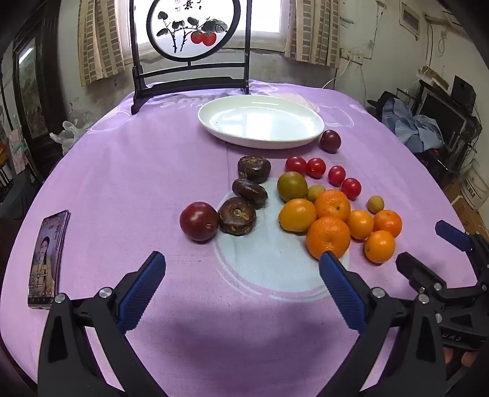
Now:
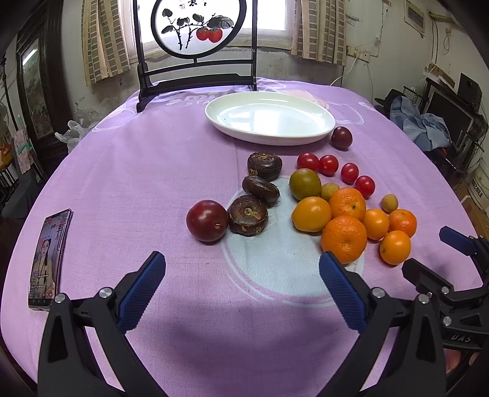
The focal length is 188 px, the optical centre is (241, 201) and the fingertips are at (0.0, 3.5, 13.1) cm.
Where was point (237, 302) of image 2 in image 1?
[227, 297]
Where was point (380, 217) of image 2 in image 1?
[365, 218]
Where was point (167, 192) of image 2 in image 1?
[161, 194]
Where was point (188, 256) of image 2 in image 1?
[181, 254]
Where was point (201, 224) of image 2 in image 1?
[193, 224]
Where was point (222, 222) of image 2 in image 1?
[213, 222]
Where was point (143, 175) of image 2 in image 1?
[139, 177]
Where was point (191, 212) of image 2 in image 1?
[184, 213]
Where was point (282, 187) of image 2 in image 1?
[270, 189]
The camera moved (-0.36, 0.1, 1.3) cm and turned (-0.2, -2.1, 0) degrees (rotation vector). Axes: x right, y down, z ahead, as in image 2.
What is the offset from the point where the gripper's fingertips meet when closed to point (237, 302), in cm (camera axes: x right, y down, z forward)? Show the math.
In image 1: (227, 297)
Lens distortion: too large to triangulate
Depth by eye ≈ 14.2 cm
Right of the camera ≈ -0.4 cm
Down from the camera ≈ 8.6 cm
From the fingertips = (right, down, depth) − fingertips = (-0.4, 8.6, 14.2) − (0.0, 3.5, 13.1) = (-0.4, 5.1, 1.1) cm
Between the fingers? no
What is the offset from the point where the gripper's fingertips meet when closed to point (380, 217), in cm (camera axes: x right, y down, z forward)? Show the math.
In image 1: (365, 218)
Lens distortion: too large to triangulate
Depth by eye ≈ 16.3 cm
Right of the camera ≈ 15.1 cm
Down from the camera ≈ 1.8 cm
From the fingertips = (right, down, depth) − fingertips = (15.1, 1.8, 16.3) − (0.0, 3.5, 13.1) = (15.1, -1.7, 3.2) cm
Between the fingers? no
